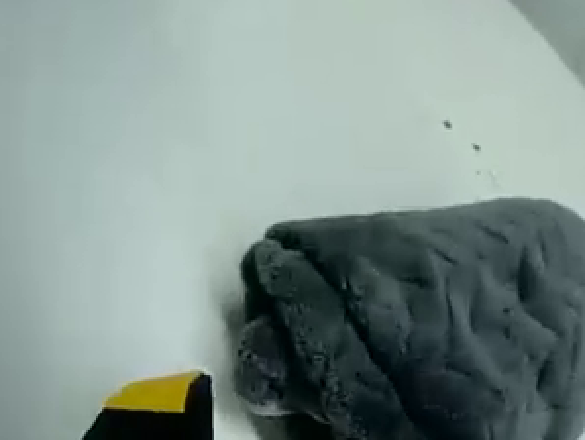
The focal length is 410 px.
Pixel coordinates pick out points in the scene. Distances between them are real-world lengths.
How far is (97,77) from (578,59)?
2.58 metres

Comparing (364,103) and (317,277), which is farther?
(364,103)

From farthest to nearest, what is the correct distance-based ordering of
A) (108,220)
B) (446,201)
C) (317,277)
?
(446,201) → (108,220) → (317,277)

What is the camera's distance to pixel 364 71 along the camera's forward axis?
38.8cm

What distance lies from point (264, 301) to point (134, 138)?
128 millimetres

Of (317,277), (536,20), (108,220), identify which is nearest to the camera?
(317,277)

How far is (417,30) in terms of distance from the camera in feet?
1.75

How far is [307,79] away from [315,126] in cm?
5.7

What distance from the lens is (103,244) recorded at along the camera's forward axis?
18.8cm

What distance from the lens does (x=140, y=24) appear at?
0.921 ft

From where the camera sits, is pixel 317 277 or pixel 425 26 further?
pixel 425 26

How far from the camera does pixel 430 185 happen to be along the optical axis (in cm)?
33.0

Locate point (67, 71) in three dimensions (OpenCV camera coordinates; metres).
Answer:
(-0.150, -0.089, 0.228)

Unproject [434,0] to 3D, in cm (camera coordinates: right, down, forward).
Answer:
(25.5, -42.1, 68.3)

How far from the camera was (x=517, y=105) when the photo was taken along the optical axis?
0.56 m

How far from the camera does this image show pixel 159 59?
27.1 cm

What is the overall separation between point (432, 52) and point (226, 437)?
52.1 centimetres

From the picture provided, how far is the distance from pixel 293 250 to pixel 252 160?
0.10m

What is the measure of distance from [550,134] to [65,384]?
2.267ft

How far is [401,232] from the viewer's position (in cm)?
18.3

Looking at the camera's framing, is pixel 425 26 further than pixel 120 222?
Yes

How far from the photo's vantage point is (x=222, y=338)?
19.0 centimetres

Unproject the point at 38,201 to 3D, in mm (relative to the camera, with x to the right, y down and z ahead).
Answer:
(-130, -7, 182)
